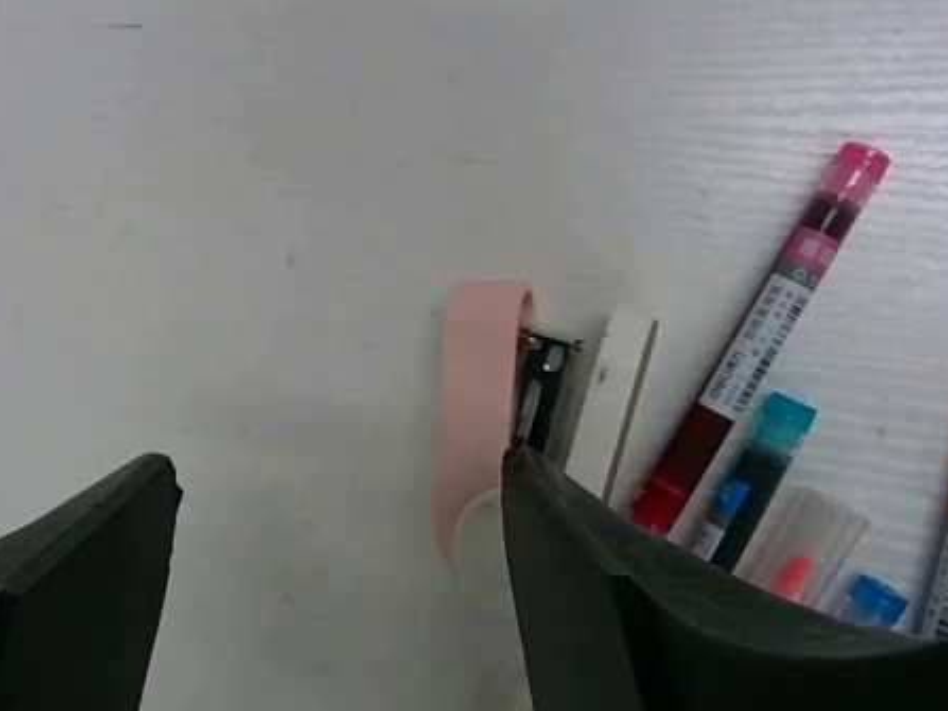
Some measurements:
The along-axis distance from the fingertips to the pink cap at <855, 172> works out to 0.05 meters.
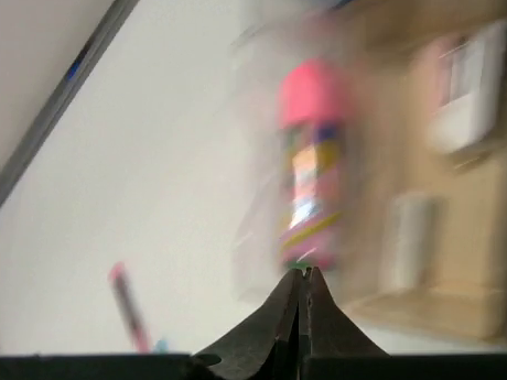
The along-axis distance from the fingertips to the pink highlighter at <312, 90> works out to 0.14 meters.
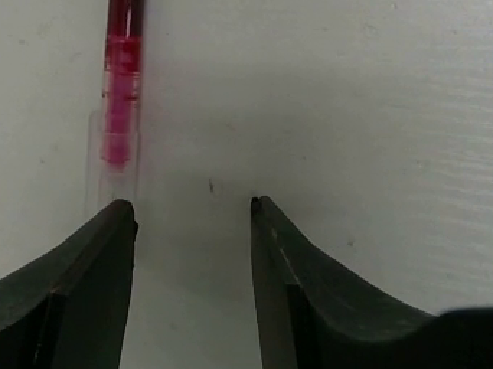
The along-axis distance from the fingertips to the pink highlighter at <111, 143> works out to 0.02 meters.
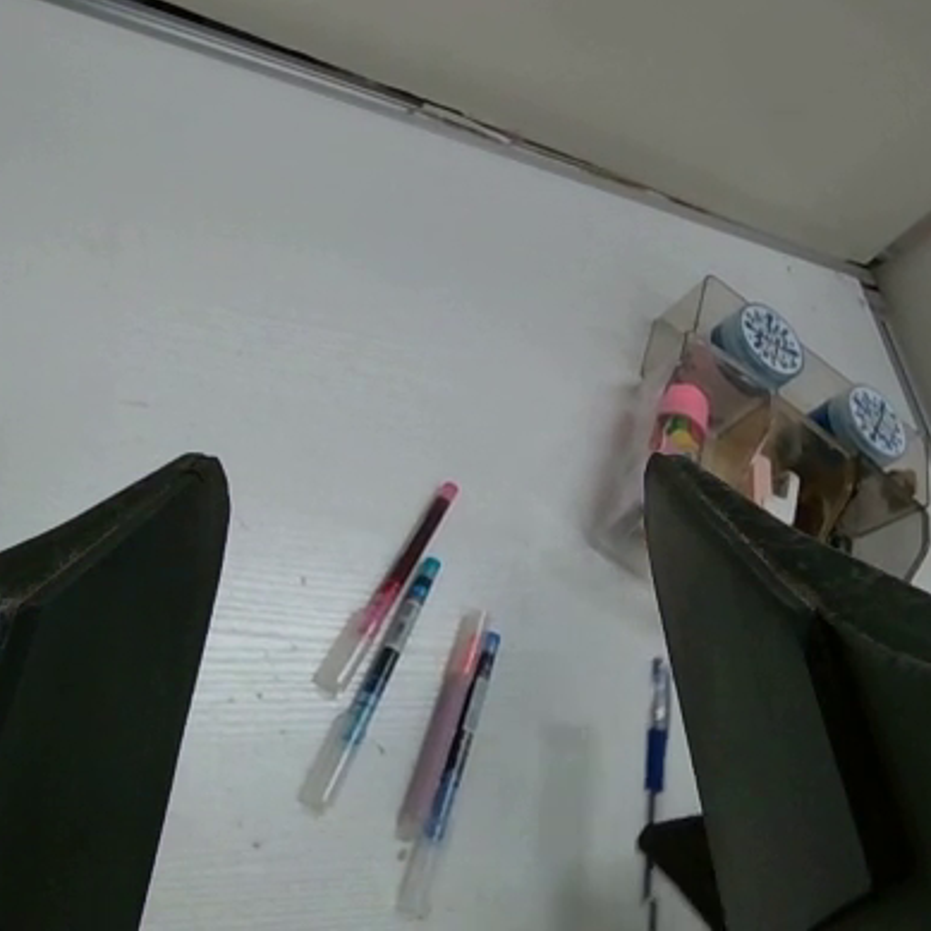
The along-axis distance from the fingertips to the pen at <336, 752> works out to 0.05 meters.
